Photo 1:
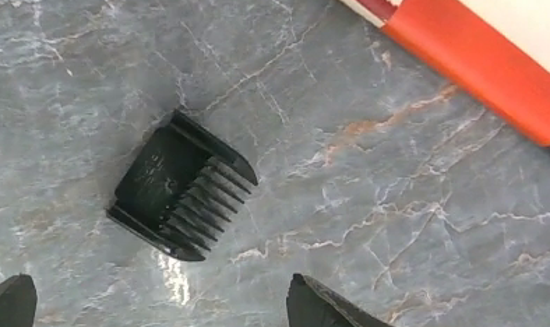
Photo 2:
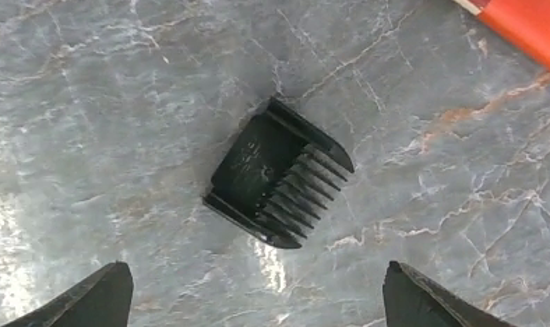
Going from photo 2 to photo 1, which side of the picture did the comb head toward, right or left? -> left
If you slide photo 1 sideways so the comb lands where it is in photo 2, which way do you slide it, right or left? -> right
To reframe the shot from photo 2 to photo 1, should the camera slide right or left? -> right
